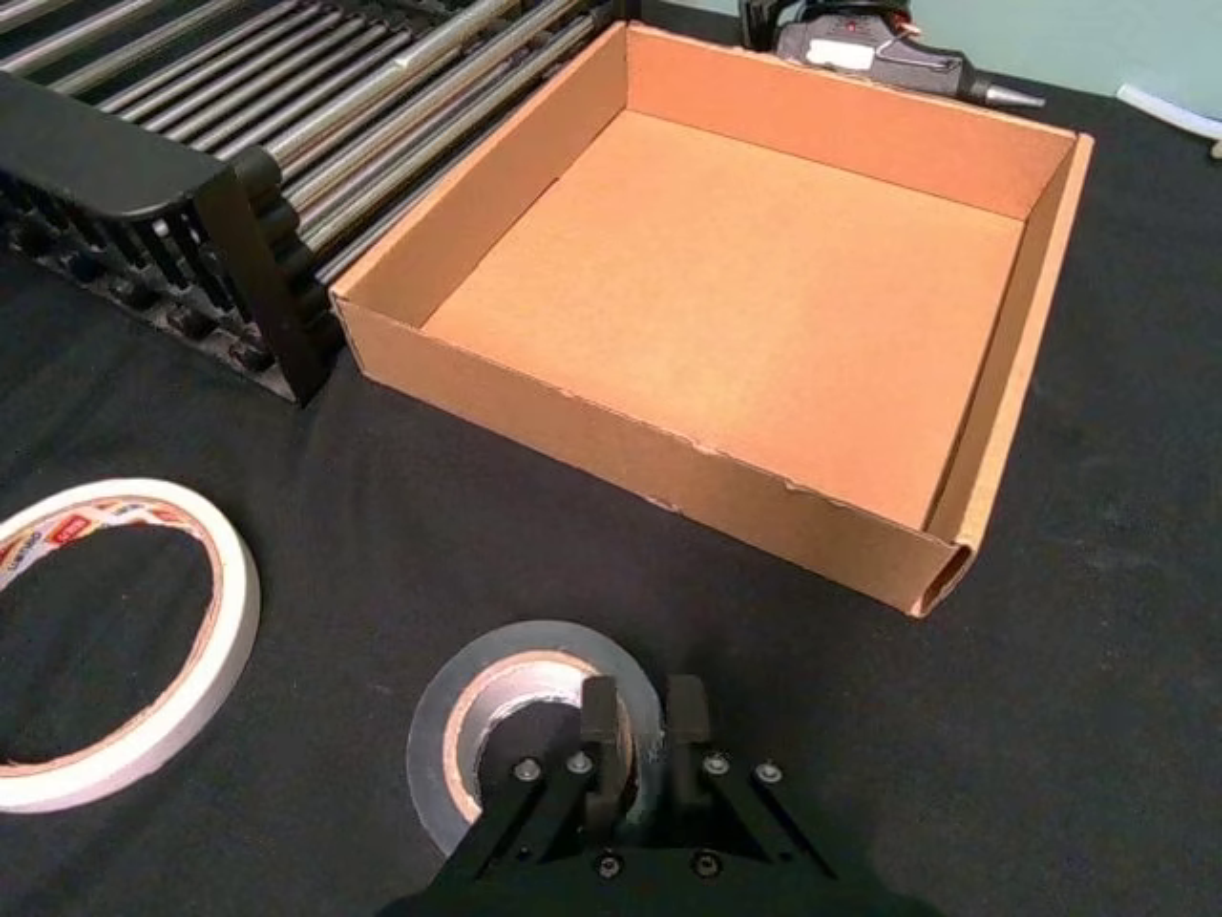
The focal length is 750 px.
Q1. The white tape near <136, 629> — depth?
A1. About 21.3 cm

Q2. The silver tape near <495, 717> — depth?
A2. About 19.0 cm

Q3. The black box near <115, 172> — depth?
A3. About 19.2 cm

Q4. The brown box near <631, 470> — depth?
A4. About 22.8 cm

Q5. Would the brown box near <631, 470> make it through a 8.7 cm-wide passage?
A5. No

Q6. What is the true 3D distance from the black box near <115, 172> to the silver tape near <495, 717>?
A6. About 17.0 cm

